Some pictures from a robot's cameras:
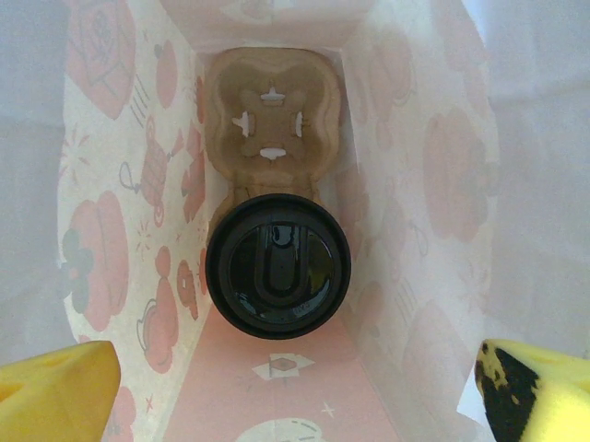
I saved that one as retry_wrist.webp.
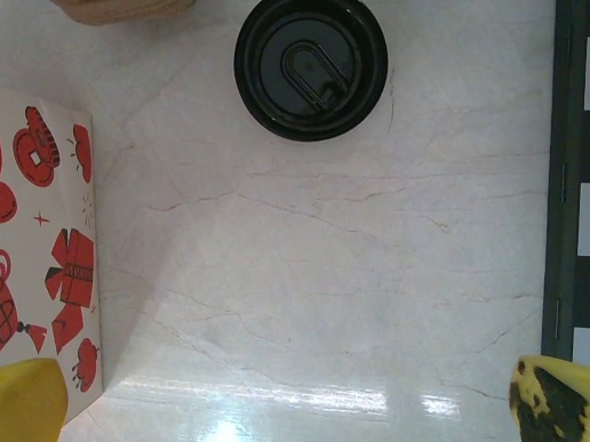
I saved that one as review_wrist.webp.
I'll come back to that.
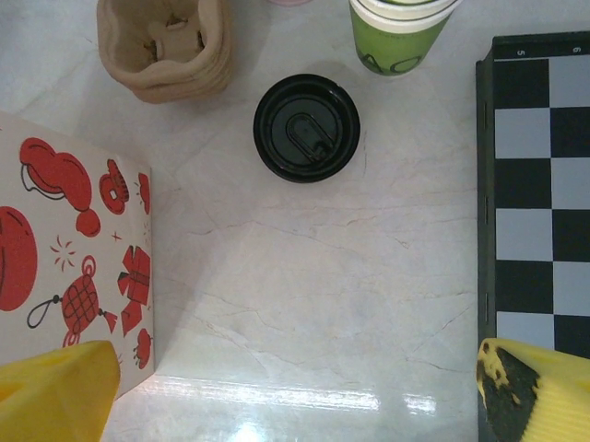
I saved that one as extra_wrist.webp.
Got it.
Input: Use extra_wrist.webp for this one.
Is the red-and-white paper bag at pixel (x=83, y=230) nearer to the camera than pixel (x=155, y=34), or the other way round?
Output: The red-and-white paper bag at pixel (x=83, y=230).
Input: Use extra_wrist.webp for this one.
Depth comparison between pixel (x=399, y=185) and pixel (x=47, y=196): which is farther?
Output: Pixel (x=399, y=185).
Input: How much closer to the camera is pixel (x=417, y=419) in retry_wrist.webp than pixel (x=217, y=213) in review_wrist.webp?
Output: 15 centimetres.
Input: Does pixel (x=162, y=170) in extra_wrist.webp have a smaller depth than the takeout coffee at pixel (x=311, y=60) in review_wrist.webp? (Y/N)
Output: N.
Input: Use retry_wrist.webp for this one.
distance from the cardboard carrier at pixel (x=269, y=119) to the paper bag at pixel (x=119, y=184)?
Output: 19 centimetres.
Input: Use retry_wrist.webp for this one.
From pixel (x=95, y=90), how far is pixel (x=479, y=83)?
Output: 13 centimetres.
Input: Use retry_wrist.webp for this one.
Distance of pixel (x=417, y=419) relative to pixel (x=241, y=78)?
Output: 26 centimetres.
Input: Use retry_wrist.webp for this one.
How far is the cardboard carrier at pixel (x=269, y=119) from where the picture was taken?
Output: 32 centimetres.
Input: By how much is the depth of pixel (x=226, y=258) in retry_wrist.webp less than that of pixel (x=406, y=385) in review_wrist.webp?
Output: 10 centimetres.
